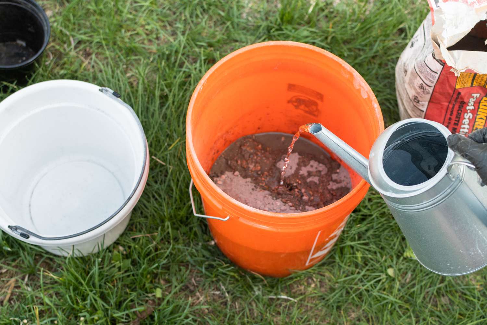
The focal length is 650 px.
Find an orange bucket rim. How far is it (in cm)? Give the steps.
Position in the image: (228, 197)
Opposite edges: (218, 194), (336, 56)
Apparent span = √((336 − 218)² + (194 − 56)²) = 182 px
Actual span ≈ 27.1 cm
Depth = focal length × actual span ÷ apparent span = 650 × 27.1 ÷ 182 = 96.8 cm
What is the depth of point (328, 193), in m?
1.19
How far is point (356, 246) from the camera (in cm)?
122.7
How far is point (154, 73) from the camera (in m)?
1.35
